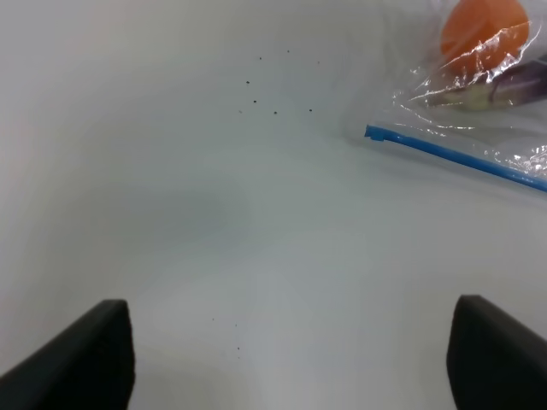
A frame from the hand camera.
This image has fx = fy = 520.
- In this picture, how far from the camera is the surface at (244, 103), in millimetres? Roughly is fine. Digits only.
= 471
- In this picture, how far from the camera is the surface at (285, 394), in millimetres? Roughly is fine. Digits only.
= 391
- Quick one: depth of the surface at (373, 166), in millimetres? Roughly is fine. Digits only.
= 459
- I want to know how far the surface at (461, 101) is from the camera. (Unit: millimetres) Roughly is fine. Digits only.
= 486
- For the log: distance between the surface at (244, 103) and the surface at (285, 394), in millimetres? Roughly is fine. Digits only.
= 249
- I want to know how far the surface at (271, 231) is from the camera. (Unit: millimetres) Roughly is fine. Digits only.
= 432
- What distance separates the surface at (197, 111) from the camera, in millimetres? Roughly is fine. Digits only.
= 464
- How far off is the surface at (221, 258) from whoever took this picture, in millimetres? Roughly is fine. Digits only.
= 423
